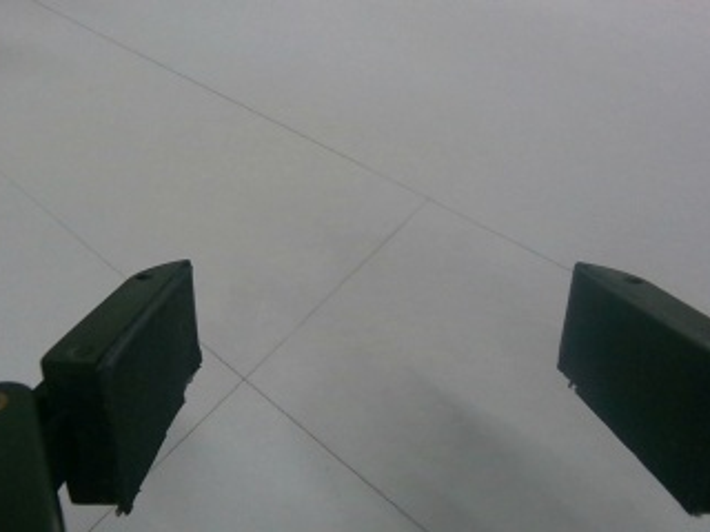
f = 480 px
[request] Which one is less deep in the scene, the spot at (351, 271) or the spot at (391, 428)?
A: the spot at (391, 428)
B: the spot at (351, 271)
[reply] A
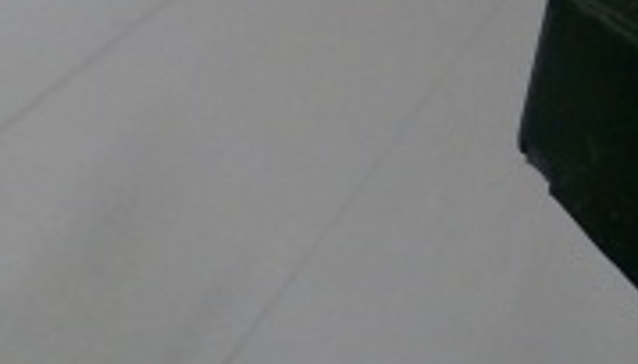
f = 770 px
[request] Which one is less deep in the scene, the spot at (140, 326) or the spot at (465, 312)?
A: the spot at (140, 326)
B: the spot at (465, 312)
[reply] A
